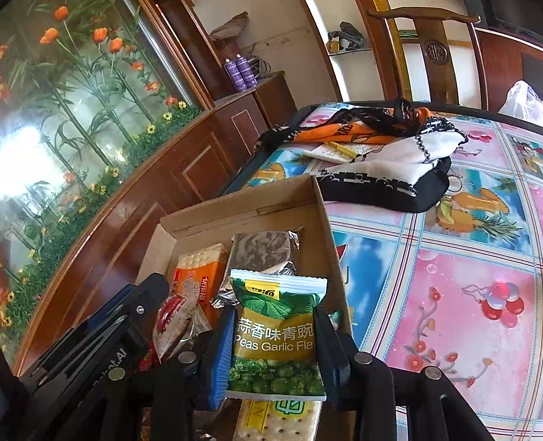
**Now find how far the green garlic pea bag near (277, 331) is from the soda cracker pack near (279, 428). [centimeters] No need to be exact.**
6 centimeters

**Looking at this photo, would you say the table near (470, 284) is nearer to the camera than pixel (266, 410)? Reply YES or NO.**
NO

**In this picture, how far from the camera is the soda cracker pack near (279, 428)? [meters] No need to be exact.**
0.09 meters

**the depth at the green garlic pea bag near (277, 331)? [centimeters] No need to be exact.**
11 centimeters

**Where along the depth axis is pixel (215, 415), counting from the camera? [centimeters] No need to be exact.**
13 centimeters

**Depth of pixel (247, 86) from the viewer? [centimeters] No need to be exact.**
124 centimeters

